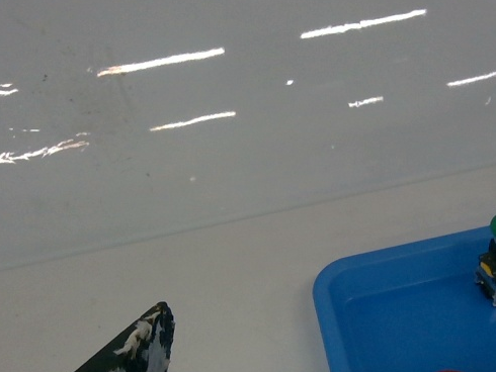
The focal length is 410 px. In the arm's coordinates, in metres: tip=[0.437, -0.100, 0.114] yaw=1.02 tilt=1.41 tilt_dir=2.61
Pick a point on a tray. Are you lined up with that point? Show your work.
Tray: at (405, 314)
Spot straight below the gripper: below the picture
Offset right in the picture ≈ 0.047 m
Offset up in the picture ≈ 0.146 m
Picture right, in the arm's axes = (cos(yaw), sin(yaw)) = (cos(1.02), sin(1.02)) = (0.523, 0.852)
Picture up, in the arm's axes = (-sin(yaw), cos(yaw)) = (-0.852, 0.523)
Move = offset right · picture right + offset up · picture up = 0.047 · (0.523, 0.852) + 0.146 · (-0.852, 0.523) = (-0.100, 0.116) m
New position = tip + move = (0.437, -0.100) + (-0.100, 0.116) = (0.337, 0.016) m
Length of the move = √((-0.100)² + 0.116²) = 0.153 m
Lined up (within 0.02 m)? 0.153 ≥ 0.02, so no
